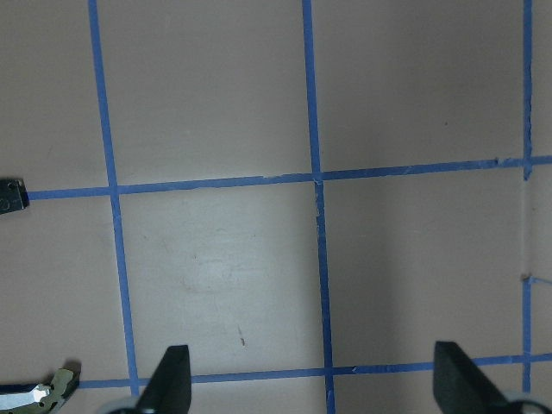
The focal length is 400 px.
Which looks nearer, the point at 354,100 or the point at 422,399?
the point at 354,100

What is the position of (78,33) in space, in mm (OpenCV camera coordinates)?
(-225, -198, 450)

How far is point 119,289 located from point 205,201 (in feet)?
0.494

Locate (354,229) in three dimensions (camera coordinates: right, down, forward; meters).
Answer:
(0.089, 0.025, 0.471)

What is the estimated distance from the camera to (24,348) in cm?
49.2

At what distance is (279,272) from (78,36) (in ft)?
1.161

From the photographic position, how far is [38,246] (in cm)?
47.8

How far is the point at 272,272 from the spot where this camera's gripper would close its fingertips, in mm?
319

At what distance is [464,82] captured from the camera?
1.479 feet

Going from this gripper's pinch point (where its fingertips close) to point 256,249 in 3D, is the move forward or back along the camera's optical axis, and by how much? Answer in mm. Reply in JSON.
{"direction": "forward", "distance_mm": 315}

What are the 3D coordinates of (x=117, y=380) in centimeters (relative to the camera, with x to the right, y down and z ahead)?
(-19.9, 21.4, 49.6)

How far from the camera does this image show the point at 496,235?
0.470 m

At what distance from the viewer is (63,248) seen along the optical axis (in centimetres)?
47.8

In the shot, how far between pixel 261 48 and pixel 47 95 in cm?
25.2

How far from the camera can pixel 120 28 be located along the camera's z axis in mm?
449

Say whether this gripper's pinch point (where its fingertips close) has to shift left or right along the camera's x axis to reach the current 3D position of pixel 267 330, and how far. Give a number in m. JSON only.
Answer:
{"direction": "left", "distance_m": 0.025}

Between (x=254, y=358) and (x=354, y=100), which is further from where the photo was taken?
(x=254, y=358)

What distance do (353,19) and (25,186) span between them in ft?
1.392

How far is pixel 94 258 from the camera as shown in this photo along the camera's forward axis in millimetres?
479

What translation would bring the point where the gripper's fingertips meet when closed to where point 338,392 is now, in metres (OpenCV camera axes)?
(0.062, 0.169, 0.333)

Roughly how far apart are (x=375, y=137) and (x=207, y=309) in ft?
0.933

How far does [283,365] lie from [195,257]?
0.171 meters

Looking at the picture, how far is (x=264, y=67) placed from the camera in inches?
17.78

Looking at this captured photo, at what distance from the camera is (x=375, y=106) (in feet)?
1.493

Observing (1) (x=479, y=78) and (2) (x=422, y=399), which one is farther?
(2) (x=422, y=399)
